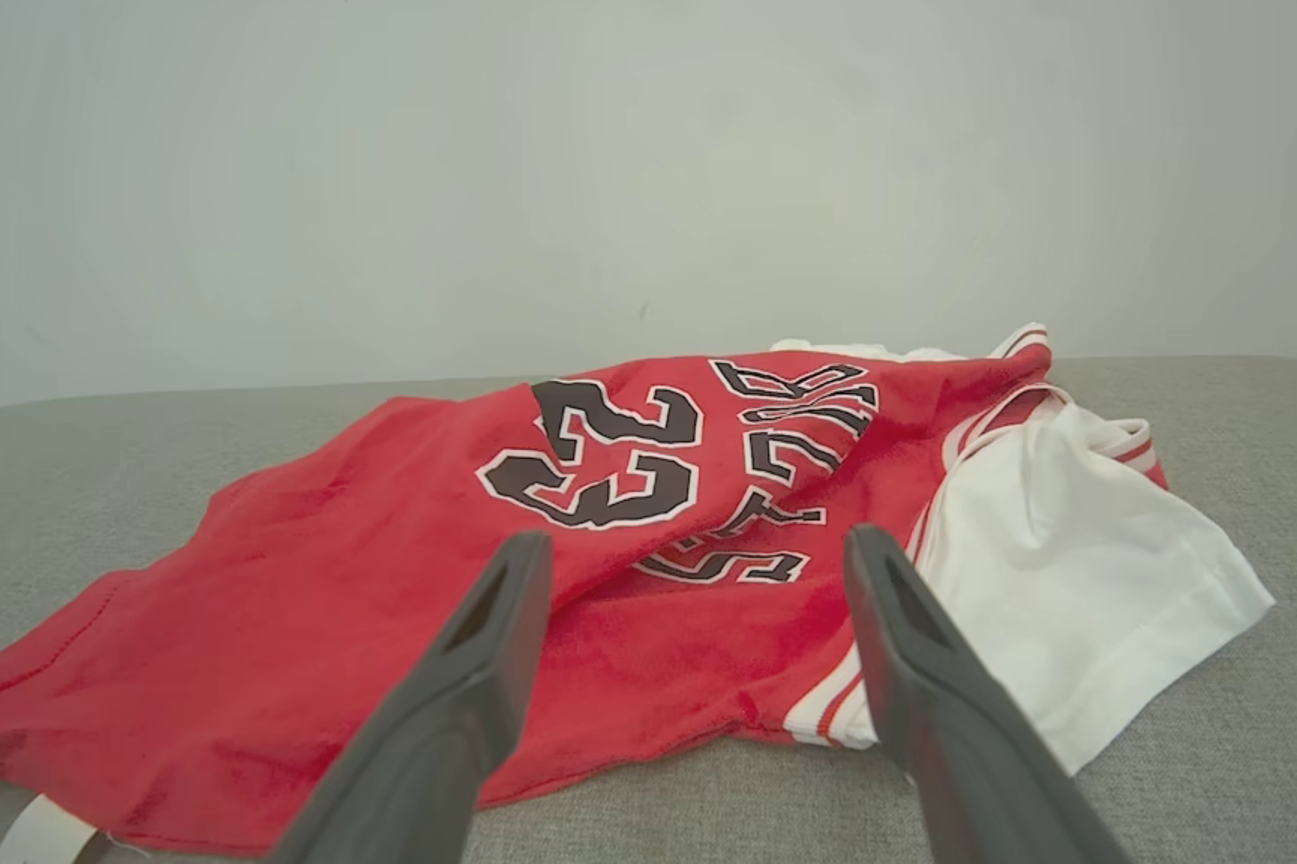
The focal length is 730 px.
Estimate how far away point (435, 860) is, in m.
0.07
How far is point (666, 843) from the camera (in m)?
0.20
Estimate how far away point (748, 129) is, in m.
0.55
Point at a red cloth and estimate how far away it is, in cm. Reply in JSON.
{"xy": [173, 705], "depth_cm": 23.2}
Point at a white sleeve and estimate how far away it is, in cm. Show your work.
Position in the image: (1092, 582)
Edge pixels: (982, 438), (1170, 683)
Span in pixels = sqrt((1170 - 982)**2 + (683 - 438)**2) = 309 px
True span ~ 9.3 cm
Depth = focal length * true span / span in pixels = 730 * 9.3 / 309 = 22.0 cm
